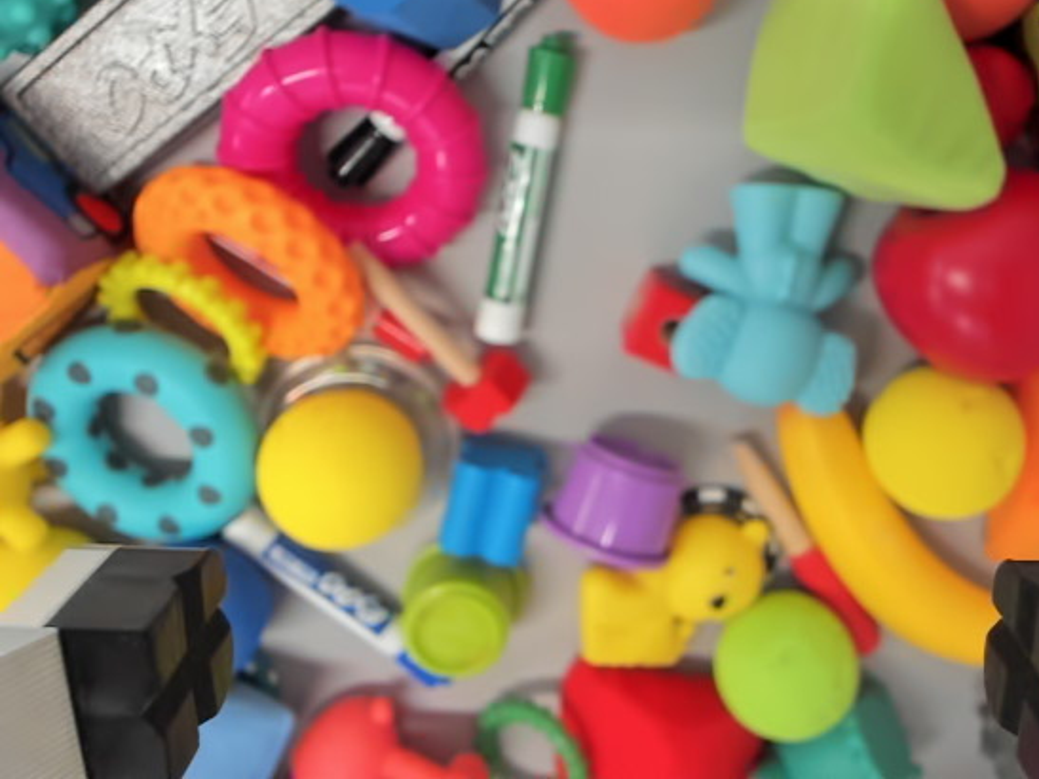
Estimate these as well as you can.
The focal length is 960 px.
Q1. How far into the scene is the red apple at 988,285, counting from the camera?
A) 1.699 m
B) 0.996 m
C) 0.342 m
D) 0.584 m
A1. C) 0.342 m

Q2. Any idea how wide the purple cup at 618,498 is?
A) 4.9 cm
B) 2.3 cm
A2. A) 4.9 cm

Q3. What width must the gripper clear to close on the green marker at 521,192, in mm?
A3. 18 mm

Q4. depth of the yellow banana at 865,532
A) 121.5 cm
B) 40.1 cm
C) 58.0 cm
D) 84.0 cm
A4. B) 40.1 cm

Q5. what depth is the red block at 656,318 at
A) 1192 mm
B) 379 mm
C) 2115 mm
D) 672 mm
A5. B) 379 mm

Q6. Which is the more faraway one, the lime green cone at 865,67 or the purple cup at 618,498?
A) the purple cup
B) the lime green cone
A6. A) the purple cup

